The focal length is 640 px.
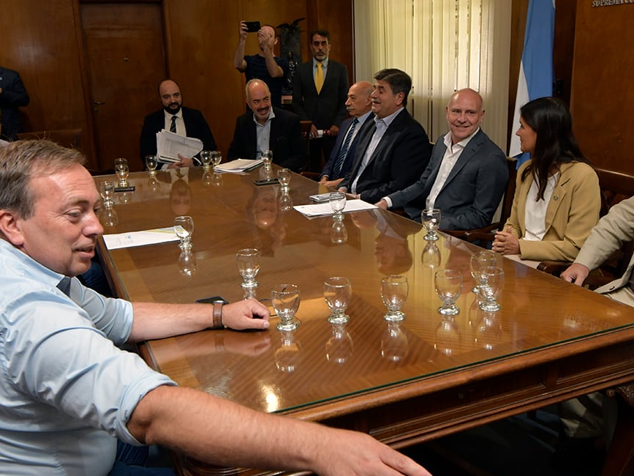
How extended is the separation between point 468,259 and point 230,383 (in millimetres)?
1057

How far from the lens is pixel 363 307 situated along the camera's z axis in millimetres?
1728

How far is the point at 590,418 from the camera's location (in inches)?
83.4

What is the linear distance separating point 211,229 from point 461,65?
349 centimetres

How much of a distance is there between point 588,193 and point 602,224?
0.61 ft

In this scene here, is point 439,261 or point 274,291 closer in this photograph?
point 274,291

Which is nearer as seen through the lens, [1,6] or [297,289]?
[297,289]

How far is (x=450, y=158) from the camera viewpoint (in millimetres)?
3481

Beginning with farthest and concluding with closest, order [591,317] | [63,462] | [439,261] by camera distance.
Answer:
[439,261] > [591,317] > [63,462]

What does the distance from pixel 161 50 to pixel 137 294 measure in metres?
6.15

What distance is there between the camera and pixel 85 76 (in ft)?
23.5

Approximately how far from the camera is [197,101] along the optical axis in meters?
7.62

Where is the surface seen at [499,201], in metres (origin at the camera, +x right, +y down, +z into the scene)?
(0.93, -0.18, 3.23)

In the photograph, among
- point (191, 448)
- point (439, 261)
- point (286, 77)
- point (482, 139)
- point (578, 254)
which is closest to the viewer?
point (191, 448)

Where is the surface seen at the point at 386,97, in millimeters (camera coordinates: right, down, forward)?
(437, -880, 4030)

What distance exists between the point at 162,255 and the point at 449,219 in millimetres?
1555

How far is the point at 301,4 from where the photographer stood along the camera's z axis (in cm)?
768

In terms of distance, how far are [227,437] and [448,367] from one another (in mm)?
538

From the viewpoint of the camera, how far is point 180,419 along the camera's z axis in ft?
3.49

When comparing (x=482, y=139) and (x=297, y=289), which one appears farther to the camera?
(x=482, y=139)

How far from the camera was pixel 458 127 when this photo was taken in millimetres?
3333

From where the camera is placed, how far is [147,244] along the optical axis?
2473 millimetres

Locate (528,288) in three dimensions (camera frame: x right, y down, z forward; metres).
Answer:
(0.61, 0.14, 1.83)
